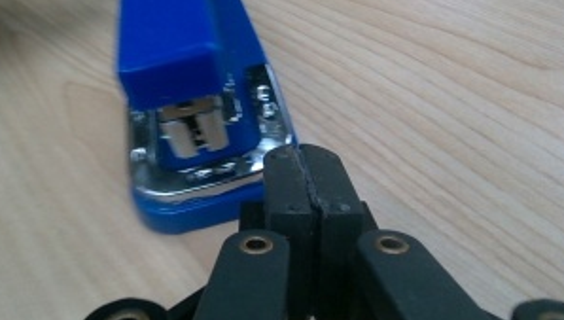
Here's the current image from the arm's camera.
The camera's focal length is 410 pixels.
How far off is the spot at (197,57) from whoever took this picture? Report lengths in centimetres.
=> Roughly 8cm.
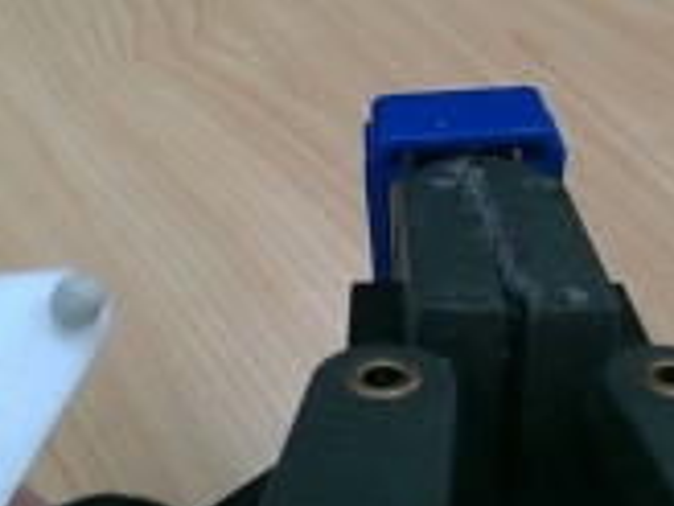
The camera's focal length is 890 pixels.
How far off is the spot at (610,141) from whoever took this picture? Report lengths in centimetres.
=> Roughly 30cm.
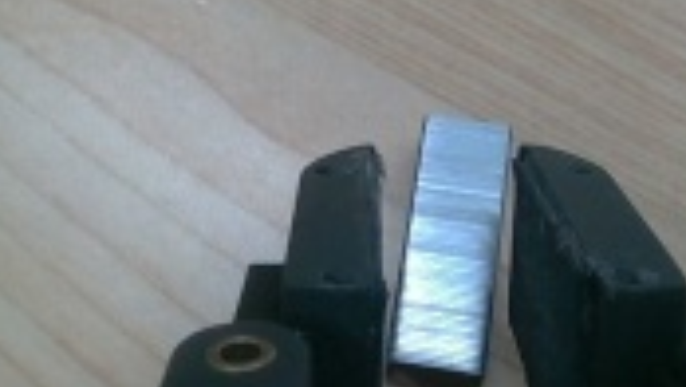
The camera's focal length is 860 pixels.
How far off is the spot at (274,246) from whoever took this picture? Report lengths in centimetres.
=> Roughly 12cm.
